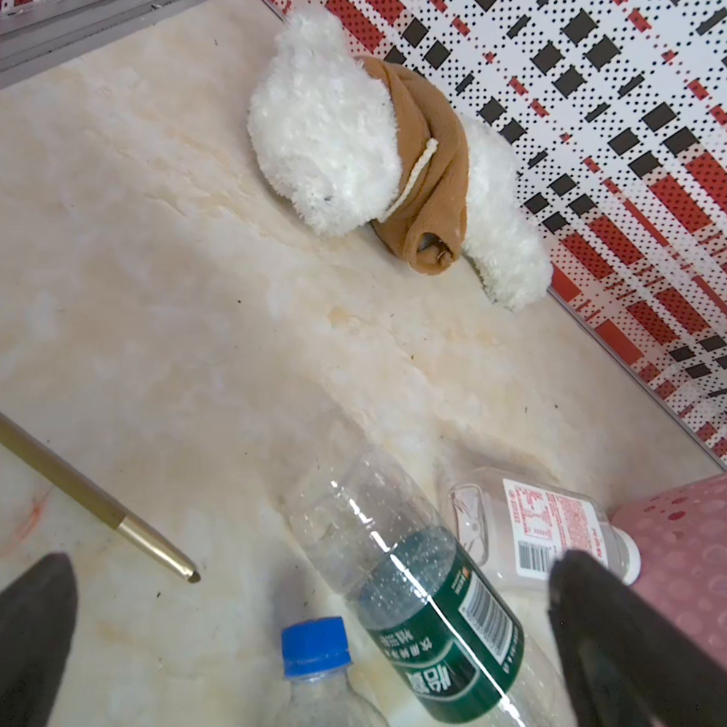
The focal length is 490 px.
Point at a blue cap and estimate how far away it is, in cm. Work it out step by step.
Location: (312, 642)
Opposite edges: (282, 653), (347, 640)
Size in pixels = √((347 − 282)² + (653 − 640)²) = 66 px
Actual size ≈ 2.9 cm
Distance from the camera = focal length × actual size ÷ size in pixels = 490 × 2.9 ÷ 66 = 21.5 cm
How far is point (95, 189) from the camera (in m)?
0.29
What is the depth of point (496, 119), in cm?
51.6
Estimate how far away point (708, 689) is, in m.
0.06
